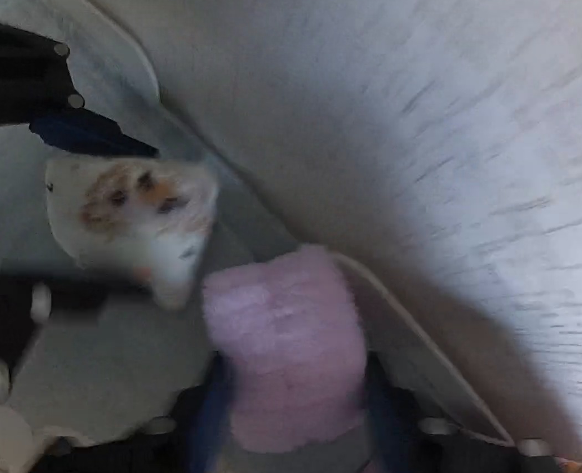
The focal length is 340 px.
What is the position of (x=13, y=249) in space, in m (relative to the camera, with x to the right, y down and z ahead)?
(-0.132, 0.002, 0.123)

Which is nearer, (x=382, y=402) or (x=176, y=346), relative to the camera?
(x=382, y=402)

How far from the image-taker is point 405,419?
2.93 inches

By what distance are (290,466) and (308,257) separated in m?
0.096

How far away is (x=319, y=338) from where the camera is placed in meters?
0.099

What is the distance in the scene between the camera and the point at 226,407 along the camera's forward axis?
9.8 cm

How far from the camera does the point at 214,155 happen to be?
13.5cm

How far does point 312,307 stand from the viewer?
0.332 feet

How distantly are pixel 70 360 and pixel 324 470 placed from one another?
12.3 cm

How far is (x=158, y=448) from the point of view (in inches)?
2.52

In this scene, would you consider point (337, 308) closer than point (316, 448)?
Yes

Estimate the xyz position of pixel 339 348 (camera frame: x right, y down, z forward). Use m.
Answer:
(0.015, 0.034, 0.099)

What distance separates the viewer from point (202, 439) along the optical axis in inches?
2.95

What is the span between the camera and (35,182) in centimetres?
13.4

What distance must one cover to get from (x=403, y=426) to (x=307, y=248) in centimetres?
6.4

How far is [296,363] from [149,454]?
0.052 metres

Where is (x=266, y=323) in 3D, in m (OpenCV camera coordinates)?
(-0.008, 0.026, 0.101)

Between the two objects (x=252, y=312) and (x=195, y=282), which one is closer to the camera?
(x=252, y=312)

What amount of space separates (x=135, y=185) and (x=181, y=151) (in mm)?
49

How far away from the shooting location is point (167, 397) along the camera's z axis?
124 mm

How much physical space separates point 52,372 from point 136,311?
1.96 inches
